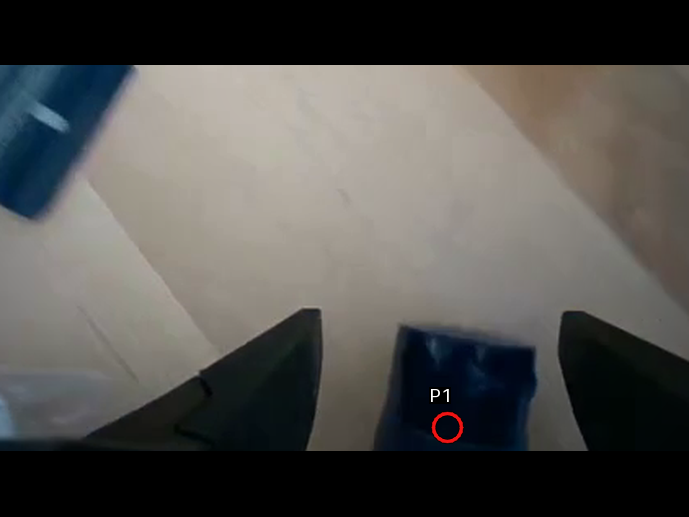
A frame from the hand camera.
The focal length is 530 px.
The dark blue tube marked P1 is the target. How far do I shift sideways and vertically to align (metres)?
Left by 0.001 m / down by 0.009 m
